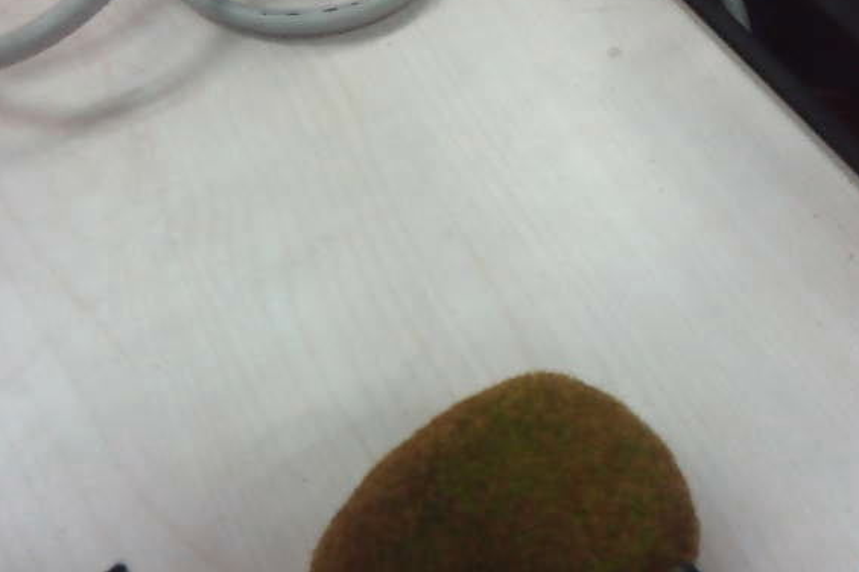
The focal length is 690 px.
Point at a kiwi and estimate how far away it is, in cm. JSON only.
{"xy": [513, 540], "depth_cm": 10.1}
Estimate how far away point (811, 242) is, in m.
0.179
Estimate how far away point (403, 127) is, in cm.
18.8
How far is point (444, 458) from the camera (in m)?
0.111
